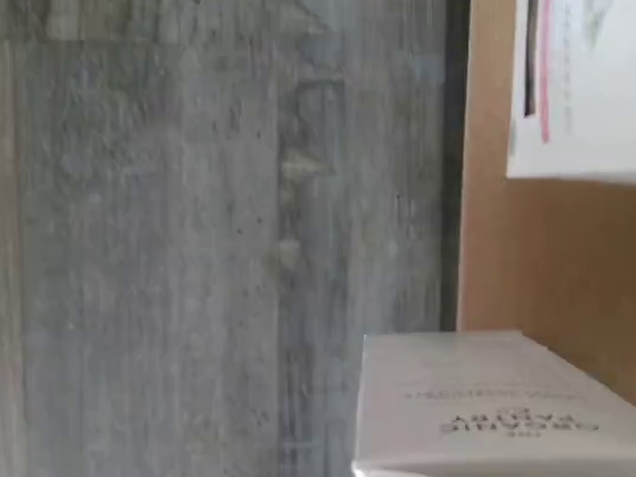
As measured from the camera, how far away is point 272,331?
414 millimetres

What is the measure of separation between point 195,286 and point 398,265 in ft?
0.384

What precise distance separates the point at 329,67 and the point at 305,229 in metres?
0.093

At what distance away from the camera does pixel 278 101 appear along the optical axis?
1.322ft

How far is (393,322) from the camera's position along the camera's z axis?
1.363 ft

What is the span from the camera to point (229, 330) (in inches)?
16.27

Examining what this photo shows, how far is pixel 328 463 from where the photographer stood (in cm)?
42.2

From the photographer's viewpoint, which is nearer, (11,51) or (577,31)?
(577,31)

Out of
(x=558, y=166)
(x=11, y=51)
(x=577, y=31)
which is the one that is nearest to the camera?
(x=577, y=31)

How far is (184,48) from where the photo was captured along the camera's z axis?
39.9cm

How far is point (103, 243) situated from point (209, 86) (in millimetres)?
106

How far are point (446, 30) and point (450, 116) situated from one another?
48 mm

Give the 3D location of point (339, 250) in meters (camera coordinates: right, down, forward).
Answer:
(0.013, 0.007, 0.411)

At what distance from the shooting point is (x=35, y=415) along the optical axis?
41.5 cm

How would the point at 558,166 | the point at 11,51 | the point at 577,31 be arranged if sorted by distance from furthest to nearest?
1. the point at 11,51
2. the point at 558,166
3. the point at 577,31

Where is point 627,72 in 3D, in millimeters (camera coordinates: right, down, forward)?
(88, -47, 201)

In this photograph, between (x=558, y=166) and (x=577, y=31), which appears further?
(x=558, y=166)

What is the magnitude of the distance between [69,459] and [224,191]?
0.177m

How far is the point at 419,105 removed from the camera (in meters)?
0.405

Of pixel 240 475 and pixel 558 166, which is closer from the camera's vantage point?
pixel 558 166

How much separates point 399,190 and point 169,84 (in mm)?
142

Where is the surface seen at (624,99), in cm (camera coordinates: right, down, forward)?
(8.8, -4.0, 20.3)

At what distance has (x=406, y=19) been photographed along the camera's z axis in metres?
0.401
